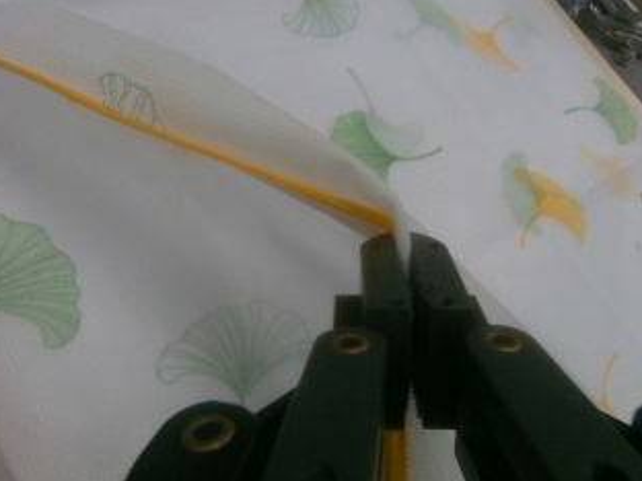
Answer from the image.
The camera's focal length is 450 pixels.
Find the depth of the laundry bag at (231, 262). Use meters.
0.177

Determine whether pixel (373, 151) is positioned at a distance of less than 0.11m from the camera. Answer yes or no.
no

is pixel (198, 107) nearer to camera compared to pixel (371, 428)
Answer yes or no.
no

